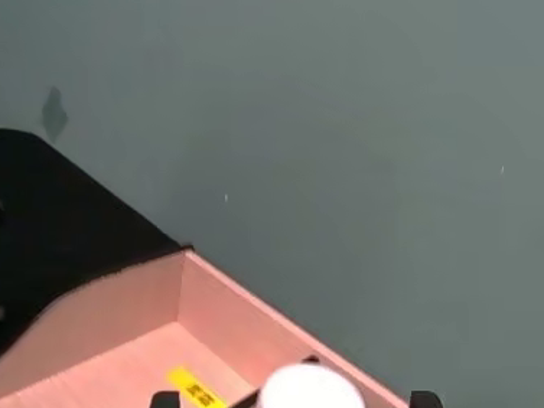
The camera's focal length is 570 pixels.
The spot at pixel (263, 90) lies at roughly 0.499 meters from the camera.
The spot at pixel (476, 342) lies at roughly 0.407 meters from the camera.
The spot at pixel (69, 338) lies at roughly 0.302 meters from the camera.
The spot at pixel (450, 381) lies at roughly 0.427 meters from the camera.
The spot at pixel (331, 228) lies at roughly 0.477 meters from the camera.
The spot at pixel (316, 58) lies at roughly 0.453 meters from the camera.
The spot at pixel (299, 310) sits 0.524 meters from the camera.
